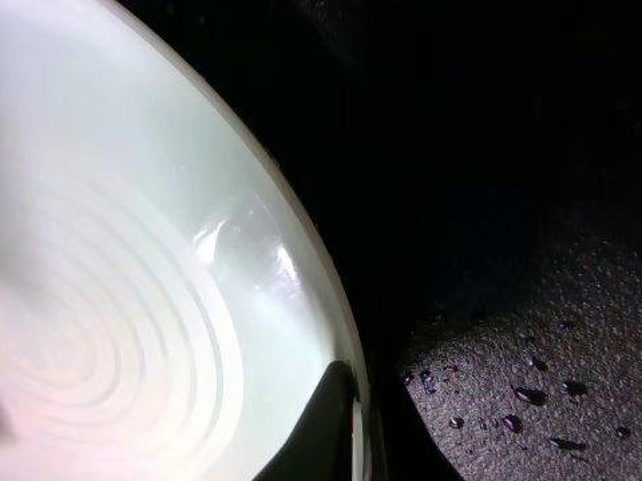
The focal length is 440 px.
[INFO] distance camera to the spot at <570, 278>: 3.1 inches.
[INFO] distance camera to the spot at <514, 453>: 3.8 inches.
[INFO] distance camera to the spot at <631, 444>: 3.4 inches.
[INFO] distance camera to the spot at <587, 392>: 3.4 inches.
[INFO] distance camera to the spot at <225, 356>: 4.2 inches.
